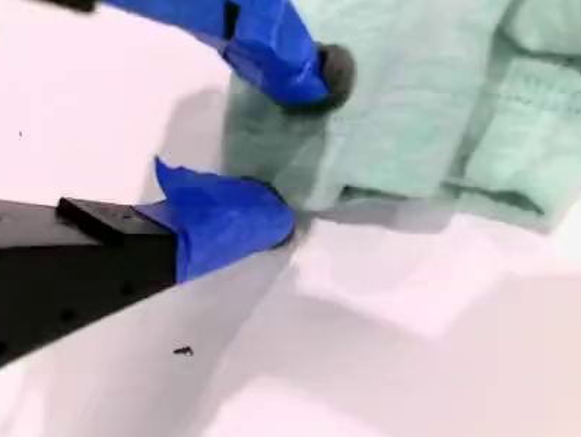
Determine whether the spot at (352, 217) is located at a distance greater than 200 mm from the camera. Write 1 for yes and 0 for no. 0
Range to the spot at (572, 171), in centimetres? 10.4 cm.
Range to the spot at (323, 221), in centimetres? I'd estimate 14.1 cm.
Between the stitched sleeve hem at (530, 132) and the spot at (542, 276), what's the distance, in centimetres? approx 2.8 cm
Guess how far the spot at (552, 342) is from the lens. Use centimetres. About 10.3 cm from the camera.
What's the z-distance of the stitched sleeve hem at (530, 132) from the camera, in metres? 0.106 m or so.
